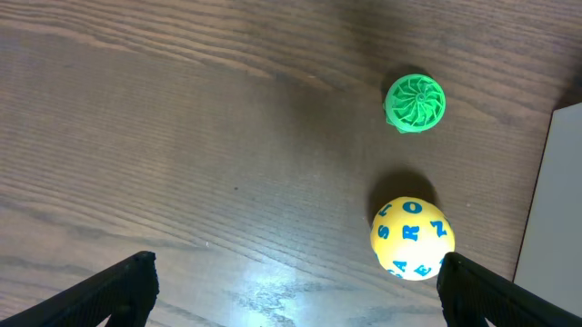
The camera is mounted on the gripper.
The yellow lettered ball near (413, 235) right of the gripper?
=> yes
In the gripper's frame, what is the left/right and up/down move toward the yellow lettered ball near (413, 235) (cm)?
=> Right 9.0 cm, then down 7.1 cm.
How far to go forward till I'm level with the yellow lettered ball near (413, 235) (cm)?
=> Roughly 10.2 cm.
